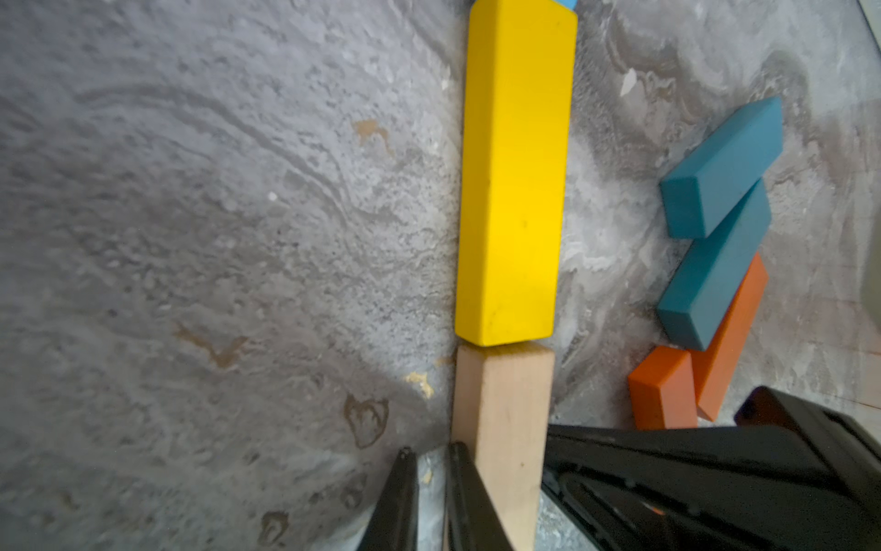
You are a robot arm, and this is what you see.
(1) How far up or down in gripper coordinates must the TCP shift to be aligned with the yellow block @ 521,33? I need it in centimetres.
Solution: 10.6 centimetres up
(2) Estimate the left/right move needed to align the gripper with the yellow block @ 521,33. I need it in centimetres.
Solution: 2.3 centimetres right
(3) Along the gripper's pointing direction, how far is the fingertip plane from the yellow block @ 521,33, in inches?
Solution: Approx. 1.4 inches
